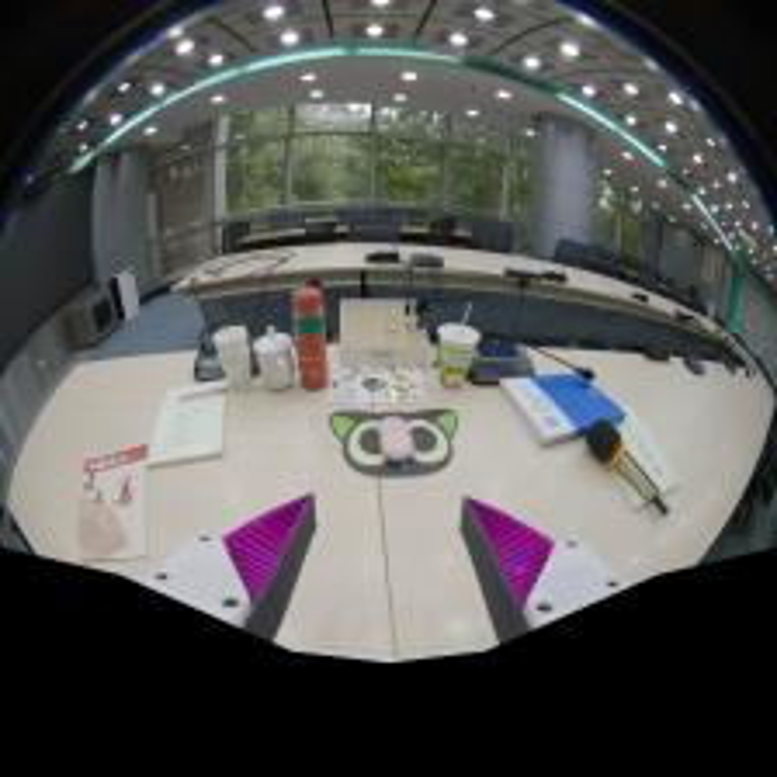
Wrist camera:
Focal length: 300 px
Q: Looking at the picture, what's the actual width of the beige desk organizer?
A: 0.214 metres
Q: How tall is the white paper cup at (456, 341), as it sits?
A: 0.135 metres
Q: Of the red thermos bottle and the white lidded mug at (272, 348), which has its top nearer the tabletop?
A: the white lidded mug
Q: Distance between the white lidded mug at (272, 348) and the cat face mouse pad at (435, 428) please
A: 0.369 metres
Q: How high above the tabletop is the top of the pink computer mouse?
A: 0.029 metres
